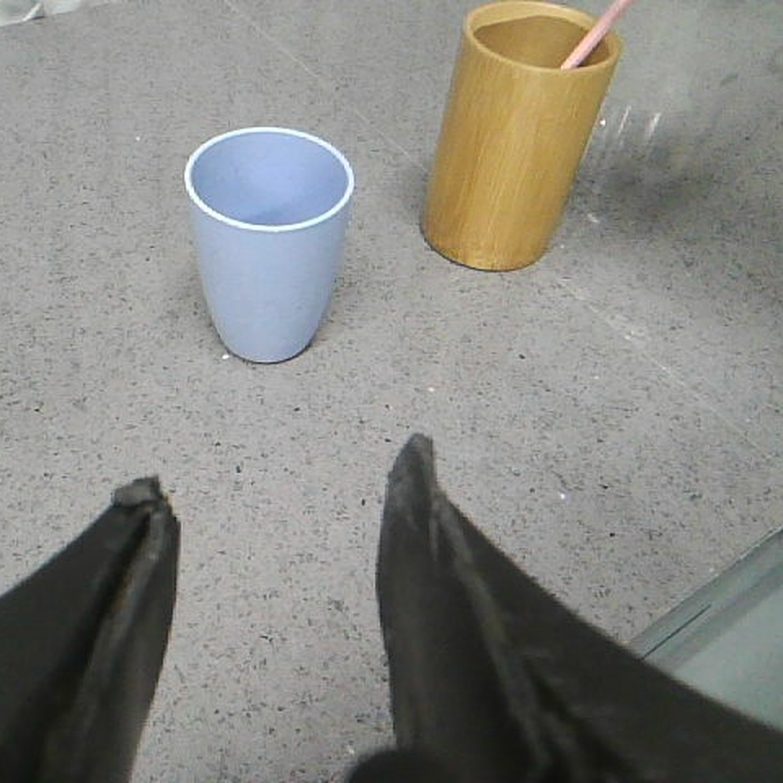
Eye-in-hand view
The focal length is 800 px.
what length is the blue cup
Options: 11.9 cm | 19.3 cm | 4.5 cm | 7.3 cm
11.9 cm
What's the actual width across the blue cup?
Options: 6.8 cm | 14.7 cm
6.8 cm
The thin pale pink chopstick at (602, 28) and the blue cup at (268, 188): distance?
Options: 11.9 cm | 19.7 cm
19.7 cm
